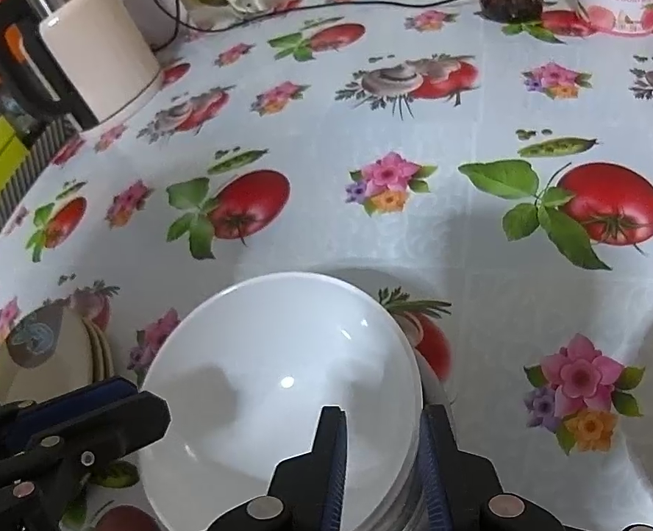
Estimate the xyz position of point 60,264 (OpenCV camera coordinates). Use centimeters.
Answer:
(-25.8, -0.6, 38.5)

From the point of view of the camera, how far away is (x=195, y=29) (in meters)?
0.61

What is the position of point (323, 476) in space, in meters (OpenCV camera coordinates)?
(-0.001, 0.043, 0.085)

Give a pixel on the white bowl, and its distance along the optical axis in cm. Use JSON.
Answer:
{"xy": [276, 391], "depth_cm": 17.1}

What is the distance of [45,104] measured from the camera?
0.43 meters

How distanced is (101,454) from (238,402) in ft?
0.20

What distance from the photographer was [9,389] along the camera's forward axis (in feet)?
0.92

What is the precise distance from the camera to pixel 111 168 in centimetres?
45.0

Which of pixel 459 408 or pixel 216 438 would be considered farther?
pixel 459 408

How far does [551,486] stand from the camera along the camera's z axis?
0.517 ft

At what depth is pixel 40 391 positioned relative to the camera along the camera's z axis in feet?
0.88

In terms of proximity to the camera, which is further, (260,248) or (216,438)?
(260,248)

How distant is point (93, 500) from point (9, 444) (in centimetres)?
13.7

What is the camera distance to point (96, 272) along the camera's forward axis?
35.2 cm

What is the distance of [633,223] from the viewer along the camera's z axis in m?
0.21

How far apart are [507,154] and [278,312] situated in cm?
19.4

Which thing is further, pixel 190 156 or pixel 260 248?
pixel 190 156

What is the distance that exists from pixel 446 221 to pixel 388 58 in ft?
0.71
